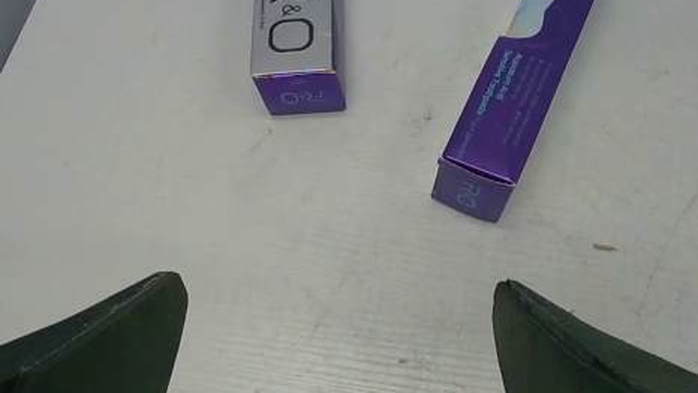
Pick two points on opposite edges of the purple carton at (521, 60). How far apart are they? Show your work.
True span ≈ 3.8 cm
Edge pixels: (494, 47), (560, 78)
Apparent span = √((560 - 494)² + (78 - 47)²) = 73 px
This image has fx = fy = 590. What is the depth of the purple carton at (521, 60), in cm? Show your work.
Distance from the camera = focal length · true span / apparent span = 590 · 3.8 / 73 = 30.7 cm
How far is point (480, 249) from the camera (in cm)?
31.8
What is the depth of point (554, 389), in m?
0.10
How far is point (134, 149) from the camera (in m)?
0.36
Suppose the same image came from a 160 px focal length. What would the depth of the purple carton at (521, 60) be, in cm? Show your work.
Distance from the camera = focal length · true span / apparent span = 160 · 3.8 / 73 = 8.3 cm
